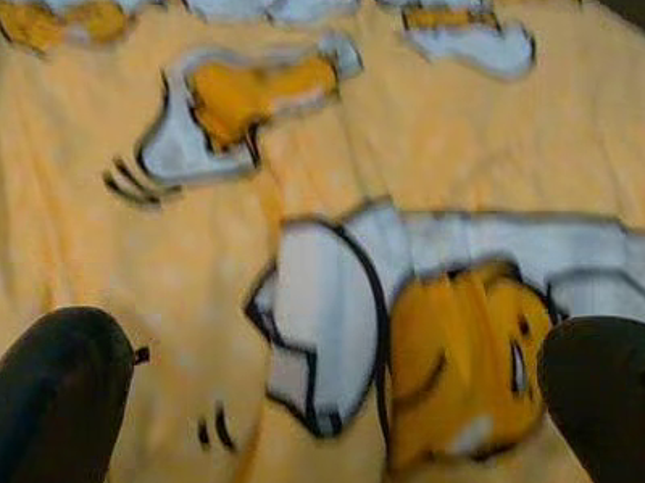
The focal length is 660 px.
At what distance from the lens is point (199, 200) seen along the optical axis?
0.37 metres

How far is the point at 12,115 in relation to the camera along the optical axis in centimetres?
41.2

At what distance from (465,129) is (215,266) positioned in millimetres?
233

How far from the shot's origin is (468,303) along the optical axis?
1.224ft

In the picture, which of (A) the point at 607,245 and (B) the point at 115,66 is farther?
(B) the point at 115,66

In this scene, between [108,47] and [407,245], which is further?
[108,47]

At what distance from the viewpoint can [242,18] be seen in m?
0.62

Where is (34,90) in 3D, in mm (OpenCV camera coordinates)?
(-199, -103, 450)

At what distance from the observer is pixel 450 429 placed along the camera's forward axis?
0.36 meters

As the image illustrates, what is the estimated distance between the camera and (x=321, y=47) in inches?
21.83

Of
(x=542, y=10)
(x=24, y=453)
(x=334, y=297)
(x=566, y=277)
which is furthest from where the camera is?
(x=542, y=10)

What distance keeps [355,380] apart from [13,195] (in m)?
0.21

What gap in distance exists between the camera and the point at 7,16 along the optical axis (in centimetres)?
54.4

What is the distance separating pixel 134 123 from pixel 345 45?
22.4 centimetres

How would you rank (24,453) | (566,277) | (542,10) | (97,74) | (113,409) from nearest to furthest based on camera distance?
(24,453), (113,409), (566,277), (97,74), (542,10)

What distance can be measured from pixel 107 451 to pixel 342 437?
0.25m

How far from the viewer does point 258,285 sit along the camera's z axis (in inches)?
13.44

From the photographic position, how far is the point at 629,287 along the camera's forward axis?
1.348 ft

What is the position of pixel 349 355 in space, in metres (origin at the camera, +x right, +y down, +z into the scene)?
(0.013, 0.059, 0.335)

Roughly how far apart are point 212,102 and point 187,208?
0.412ft

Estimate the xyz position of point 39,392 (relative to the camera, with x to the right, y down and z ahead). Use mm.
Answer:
(-31, 17, 70)

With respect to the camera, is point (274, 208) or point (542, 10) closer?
point (274, 208)

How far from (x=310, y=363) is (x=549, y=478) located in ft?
0.55
